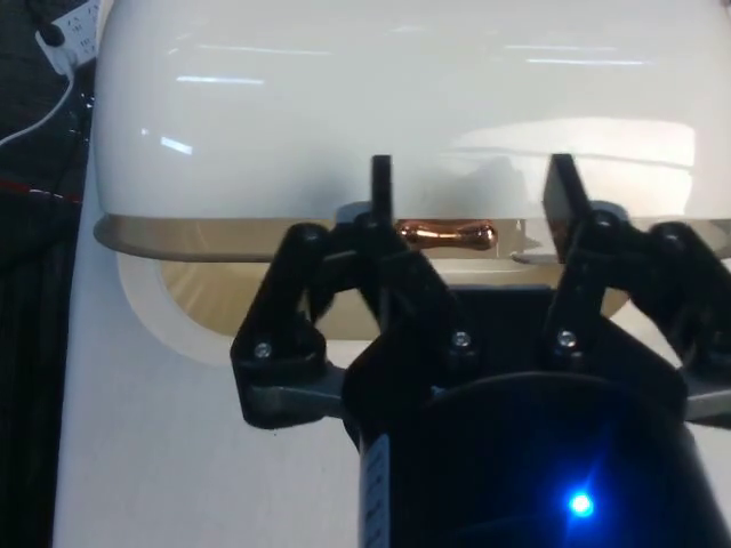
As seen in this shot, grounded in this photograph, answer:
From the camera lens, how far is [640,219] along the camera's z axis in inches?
11.61

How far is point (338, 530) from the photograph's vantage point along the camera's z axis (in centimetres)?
64.2

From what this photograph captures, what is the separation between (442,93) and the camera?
27.9 centimetres

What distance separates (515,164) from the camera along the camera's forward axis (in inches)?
11.28

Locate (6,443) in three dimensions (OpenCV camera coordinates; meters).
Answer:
(-0.714, 0.312, 1.386)

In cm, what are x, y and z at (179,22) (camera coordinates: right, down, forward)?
(-7.3, -10.3, 27.4)

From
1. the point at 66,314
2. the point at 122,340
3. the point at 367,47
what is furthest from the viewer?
the point at 66,314

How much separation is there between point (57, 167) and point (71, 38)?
24.1 centimetres

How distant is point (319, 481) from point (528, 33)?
0.458 metres

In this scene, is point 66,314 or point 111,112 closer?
point 111,112

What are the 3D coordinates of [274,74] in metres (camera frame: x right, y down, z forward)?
(-0.037, -0.084, 0.276)

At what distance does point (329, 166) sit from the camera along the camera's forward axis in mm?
283

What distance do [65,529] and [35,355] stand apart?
2.633 ft

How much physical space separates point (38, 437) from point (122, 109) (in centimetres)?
128.6

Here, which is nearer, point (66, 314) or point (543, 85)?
point (543, 85)

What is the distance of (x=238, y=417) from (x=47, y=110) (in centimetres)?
94.4

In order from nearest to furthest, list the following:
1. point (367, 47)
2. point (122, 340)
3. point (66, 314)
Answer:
point (367, 47)
point (122, 340)
point (66, 314)

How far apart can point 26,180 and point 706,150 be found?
131.1 centimetres

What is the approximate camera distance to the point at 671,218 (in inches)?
11.74

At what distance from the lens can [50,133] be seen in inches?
51.57

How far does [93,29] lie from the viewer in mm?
1227

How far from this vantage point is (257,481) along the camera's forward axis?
62.5cm

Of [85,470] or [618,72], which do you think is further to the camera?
[85,470]
